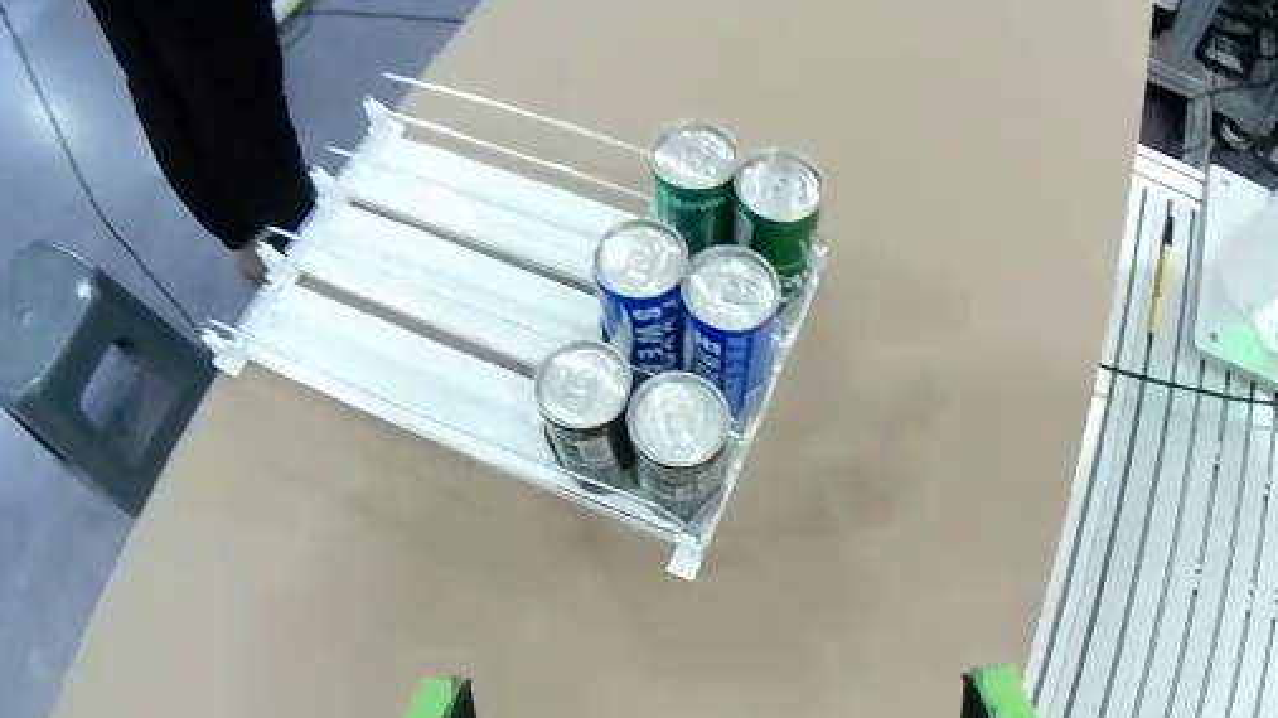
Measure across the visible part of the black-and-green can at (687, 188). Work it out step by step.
Actual size ≈ 4.3 cm
Opposite edges: (656, 188), (732, 188)
Size in pixels = 732 − 656 = 76 px
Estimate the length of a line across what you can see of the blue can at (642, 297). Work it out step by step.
Actual size ≈ 4.2 cm
Opposite edges: (601, 297), (679, 297)
Size in pixels = 679 − 601 = 78 px
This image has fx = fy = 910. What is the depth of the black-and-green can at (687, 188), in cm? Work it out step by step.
Depth = focal length × actual size / size in pixels = 910 × 4.3 / 76 = 51.5 cm
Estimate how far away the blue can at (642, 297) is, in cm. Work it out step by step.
Depth = focal length × actual size / size in pixels = 910 × 4.2 / 78 = 49.0 cm
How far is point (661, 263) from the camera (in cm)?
48.1
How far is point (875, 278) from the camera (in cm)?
64.9
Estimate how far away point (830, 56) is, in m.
0.736
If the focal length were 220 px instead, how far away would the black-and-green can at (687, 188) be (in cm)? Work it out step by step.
Depth = focal length × actual size / size in pixels = 220 × 4.3 / 76 = 12.4 cm
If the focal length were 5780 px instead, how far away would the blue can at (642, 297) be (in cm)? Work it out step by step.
Depth = focal length × actual size / size in pixels = 5780 × 4.2 / 78 = 311.2 cm
